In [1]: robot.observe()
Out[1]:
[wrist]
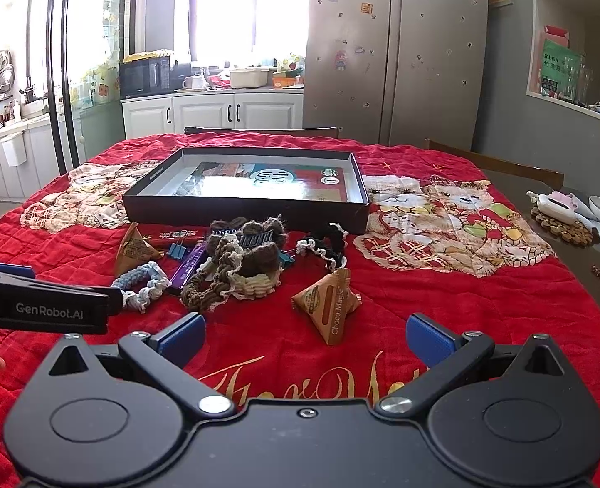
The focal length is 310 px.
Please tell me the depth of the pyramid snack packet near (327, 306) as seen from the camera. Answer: Looks like 23.3 centimetres.
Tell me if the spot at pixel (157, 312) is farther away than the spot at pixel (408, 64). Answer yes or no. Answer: No.
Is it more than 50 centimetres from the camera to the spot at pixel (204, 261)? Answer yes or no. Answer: No.
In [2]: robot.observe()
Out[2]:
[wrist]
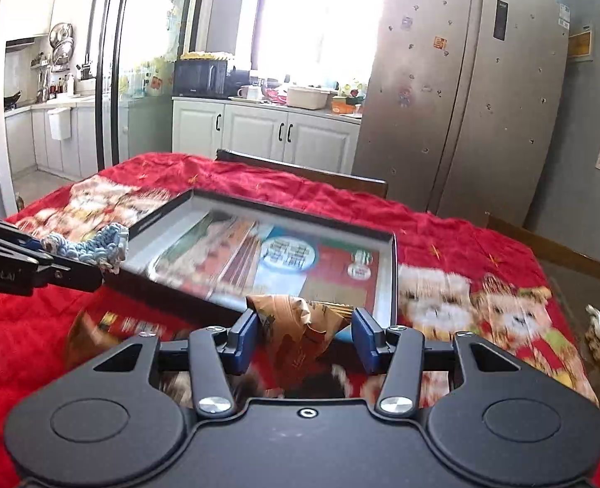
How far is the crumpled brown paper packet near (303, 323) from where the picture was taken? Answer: Close to 12.8 centimetres.
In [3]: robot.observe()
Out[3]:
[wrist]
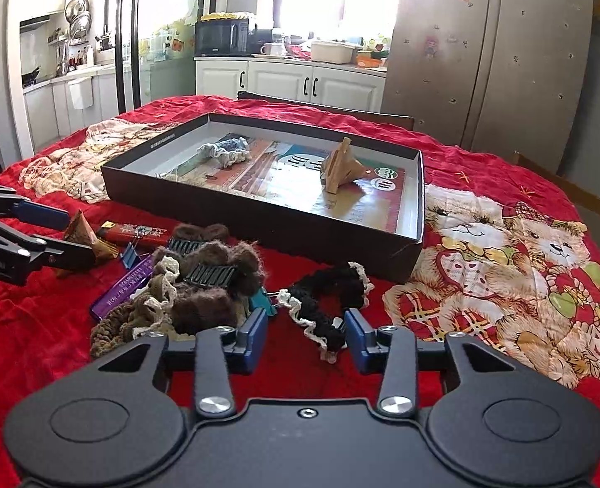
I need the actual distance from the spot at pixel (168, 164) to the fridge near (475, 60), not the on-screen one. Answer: ~128.2 centimetres
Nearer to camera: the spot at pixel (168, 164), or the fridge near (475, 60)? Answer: Looks like the spot at pixel (168, 164).
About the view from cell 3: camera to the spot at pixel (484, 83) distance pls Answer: Looks like 101.8 centimetres.
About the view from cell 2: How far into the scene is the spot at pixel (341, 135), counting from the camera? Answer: Its depth is about 171.0 centimetres.
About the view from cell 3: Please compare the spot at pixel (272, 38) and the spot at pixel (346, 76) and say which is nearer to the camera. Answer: The spot at pixel (346, 76) is closer to the camera.
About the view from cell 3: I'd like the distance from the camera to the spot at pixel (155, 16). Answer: It's roughly 149.2 centimetres from the lens.
